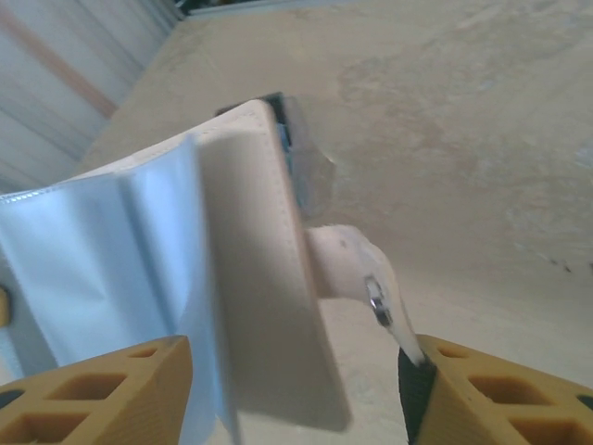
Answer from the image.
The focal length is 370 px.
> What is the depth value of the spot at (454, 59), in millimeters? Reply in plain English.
I'd estimate 404 mm.
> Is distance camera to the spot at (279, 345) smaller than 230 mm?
yes
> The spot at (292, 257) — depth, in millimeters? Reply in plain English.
I'd estimate 104 mm.
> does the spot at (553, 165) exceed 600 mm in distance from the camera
no
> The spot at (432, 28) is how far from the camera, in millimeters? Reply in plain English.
Close to 441 mm.
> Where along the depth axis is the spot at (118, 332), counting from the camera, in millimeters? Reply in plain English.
Approximately 126 mm.
